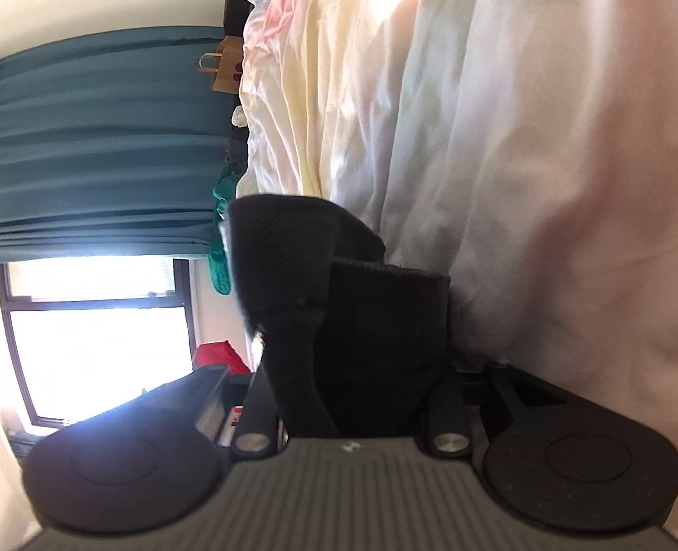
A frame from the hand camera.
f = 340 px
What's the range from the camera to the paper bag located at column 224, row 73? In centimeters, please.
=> about 132 centimeters
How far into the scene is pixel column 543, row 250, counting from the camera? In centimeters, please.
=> about 9 centimeters
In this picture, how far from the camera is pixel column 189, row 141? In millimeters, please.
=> about 1524 millimeters
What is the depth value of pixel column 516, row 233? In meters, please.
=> about 0.10 meters
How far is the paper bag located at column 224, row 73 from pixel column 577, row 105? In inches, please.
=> about 65 inches
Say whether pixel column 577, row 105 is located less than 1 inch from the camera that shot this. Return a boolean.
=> false
